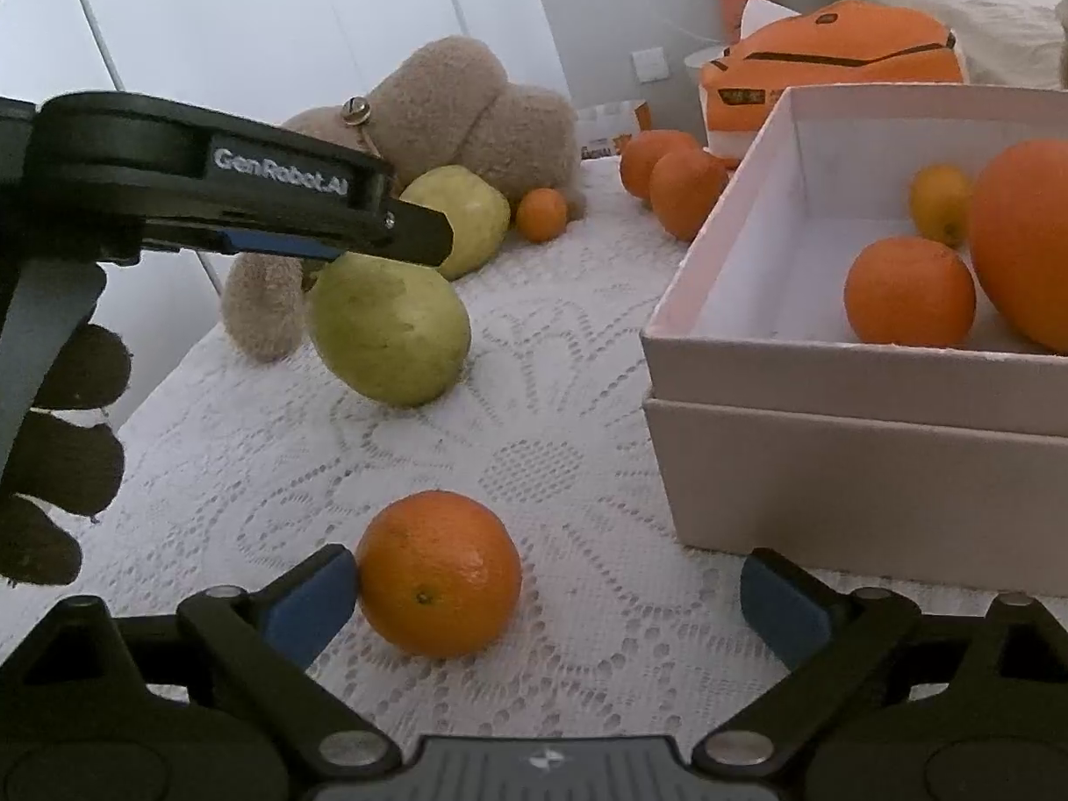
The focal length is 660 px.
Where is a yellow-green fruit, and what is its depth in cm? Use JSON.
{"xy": [390, 326], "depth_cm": 23.4}
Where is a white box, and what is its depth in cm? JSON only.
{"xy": [935, 465], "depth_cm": 11.2}
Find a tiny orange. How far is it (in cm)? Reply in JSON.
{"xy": [541, 215], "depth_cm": 34.1}
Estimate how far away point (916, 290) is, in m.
0.17
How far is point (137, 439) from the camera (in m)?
0.32
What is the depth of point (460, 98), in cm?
33.3
